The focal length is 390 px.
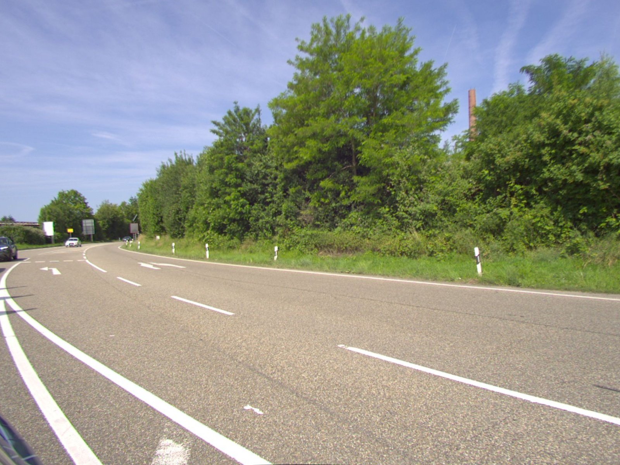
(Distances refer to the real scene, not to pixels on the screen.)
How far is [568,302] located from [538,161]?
7.02 metres

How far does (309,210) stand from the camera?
839 inches

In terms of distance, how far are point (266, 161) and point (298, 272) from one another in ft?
35.2

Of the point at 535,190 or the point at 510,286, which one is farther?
the point at 535,190

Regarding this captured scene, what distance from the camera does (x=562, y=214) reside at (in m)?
13.2

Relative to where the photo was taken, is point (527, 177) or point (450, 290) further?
point (527, 177)

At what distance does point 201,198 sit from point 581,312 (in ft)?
100

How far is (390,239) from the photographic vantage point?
57.8 ft

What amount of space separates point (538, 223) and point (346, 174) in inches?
401

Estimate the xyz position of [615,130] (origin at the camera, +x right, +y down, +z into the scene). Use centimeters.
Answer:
(923, -300, 1182)

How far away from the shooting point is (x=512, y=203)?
14817 mm

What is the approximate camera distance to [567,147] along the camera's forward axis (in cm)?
1283

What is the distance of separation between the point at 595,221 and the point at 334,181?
11.8m

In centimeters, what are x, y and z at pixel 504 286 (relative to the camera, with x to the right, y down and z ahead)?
(527, 142, 1057)

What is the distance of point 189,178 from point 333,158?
63.4 feet

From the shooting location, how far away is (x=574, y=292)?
30.8ft

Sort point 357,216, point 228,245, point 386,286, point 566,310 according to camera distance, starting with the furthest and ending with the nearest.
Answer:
point 228,245 → point 357,216 → point 386,286 → point 566,310

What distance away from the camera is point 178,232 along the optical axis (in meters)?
42.1

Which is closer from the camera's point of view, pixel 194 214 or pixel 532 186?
pixel 532 186

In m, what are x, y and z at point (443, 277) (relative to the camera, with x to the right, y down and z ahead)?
(4.17, 1.36, 12.19)

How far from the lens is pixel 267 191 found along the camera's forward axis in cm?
2480

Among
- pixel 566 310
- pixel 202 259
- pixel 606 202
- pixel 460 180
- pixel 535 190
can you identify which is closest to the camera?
pixel 566 310

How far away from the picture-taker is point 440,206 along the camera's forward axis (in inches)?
650
